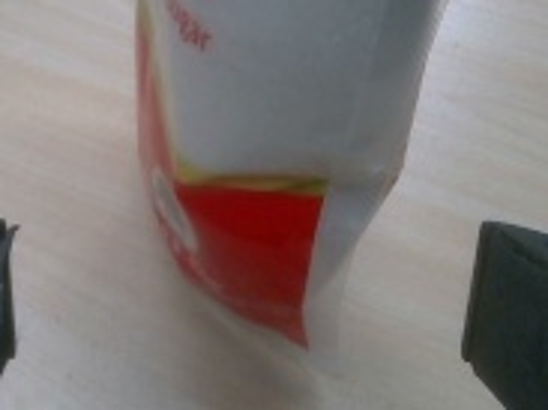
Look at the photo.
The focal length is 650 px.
> How much more depth does the point at x=453, y=184 have than the point at x=306, y=207?
98 millimetres
> How much depth separates the point at x=372, y=67 from the point at x=118, y=357?
62 millimetres
> What's the distance between the point at x=118, y=357 and the point at x=49, y=190?
66 millimetres
